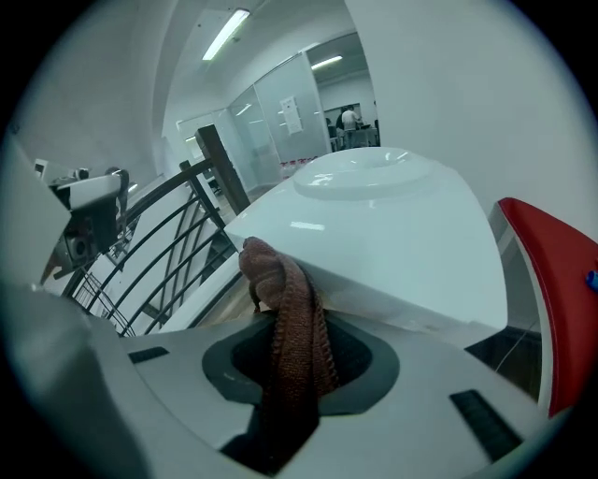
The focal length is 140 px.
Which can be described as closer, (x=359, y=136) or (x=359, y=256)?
(x=359, y=256)

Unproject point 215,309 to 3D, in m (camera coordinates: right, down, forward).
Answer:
(-0.799, 0.622, 1.096)

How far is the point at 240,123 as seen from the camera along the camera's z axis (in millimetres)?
2816

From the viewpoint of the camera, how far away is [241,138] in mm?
3143

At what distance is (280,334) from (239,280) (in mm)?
1321

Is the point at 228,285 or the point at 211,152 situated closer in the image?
the point at 211,152

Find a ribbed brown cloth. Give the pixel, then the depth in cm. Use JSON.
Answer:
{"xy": [285, 313], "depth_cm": 8.3}

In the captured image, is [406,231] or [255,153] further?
[255,153]

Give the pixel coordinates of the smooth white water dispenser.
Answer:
(393, 234)

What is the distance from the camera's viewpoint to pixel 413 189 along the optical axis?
10.5cm

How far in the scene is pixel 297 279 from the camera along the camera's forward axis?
96 millimetres

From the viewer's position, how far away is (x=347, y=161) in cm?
19.7

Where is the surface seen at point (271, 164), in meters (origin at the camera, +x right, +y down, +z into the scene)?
(-0.779, -1.911, 3.206)

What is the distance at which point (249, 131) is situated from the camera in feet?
9.42

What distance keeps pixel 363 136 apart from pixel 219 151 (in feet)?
14.51

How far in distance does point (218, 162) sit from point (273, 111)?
7.456ft

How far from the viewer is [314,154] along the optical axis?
2.43 meters

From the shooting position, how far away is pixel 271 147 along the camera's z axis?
9.400 ft

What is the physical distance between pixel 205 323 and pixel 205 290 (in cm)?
31.0
